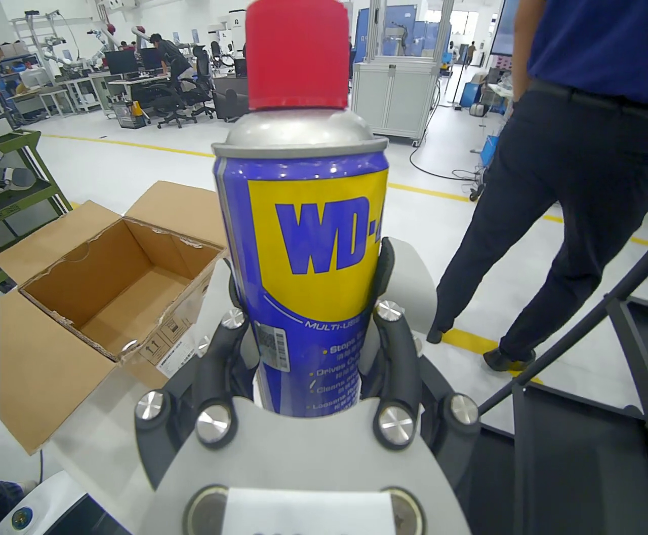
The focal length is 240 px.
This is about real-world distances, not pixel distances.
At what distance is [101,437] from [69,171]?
11.652ft

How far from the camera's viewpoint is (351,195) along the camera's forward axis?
2.85 inches

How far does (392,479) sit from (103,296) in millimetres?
699

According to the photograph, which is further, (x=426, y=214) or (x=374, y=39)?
(x=374, y=39)

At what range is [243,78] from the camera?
11.500ft

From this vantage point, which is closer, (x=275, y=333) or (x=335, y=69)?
(x=335, y=69)

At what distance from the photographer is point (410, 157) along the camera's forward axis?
2.743m

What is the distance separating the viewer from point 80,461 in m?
0.334

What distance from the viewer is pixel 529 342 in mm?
840

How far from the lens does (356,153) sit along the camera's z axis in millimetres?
71

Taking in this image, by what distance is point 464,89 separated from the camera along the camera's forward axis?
14.001 ft

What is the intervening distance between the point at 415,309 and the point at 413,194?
7.434 ft

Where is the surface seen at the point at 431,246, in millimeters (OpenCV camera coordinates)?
(761, -57, 1603)

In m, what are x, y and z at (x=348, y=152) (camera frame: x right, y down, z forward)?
(0.009, -0.030, 0.070)

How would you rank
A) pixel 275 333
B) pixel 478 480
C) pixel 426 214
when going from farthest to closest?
pixel 426 214 → pixel 478 480 → pixel 275 333

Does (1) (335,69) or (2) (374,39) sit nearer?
(1) (335,69)

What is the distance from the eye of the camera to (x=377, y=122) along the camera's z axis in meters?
2.993

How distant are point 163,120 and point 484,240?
193.08 inches

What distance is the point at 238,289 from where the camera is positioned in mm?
97

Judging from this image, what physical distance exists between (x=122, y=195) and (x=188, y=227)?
2.253 meters

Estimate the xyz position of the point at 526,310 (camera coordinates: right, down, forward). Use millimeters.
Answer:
(754, 198, 825)

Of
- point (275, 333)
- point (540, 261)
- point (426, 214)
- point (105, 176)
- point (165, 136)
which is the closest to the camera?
point (275, 333)

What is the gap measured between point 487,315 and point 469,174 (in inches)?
70.80
